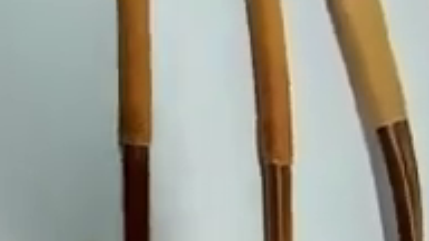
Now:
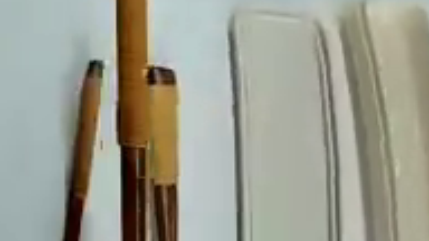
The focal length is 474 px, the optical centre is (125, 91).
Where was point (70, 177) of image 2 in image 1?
[259, 136]
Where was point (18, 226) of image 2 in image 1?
[195, 228]
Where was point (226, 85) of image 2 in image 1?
out of view
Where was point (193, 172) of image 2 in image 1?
[412, 100]
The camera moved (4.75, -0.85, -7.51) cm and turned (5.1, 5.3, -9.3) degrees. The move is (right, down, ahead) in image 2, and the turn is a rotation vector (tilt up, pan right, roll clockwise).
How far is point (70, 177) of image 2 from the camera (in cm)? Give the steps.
Match in image 1: (259, 136)
Lens distortion: too large to triangulate
Depth by eye ≈ 20.8 cm
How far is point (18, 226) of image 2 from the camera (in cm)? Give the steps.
Match in image 1: (195, 228)
Lens distortion: too large to triangulate
Depth by eye ≈ 19.9 cm
